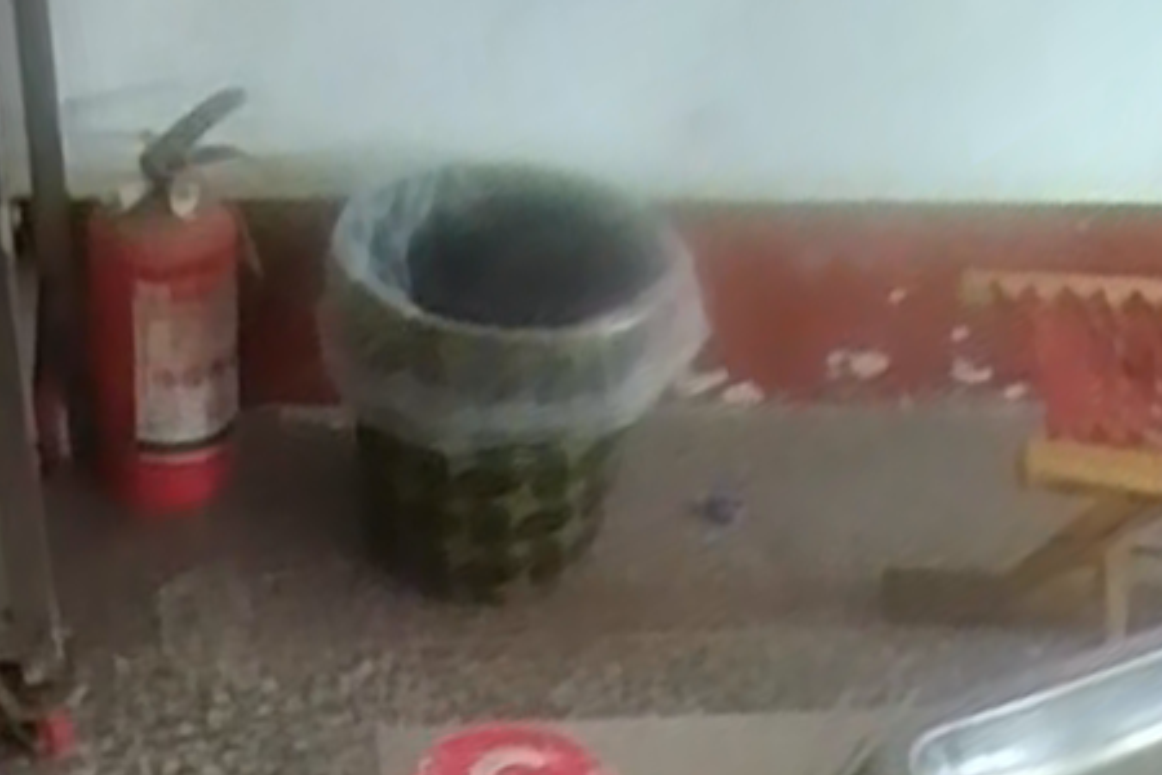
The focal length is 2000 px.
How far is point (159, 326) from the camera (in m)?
1.482
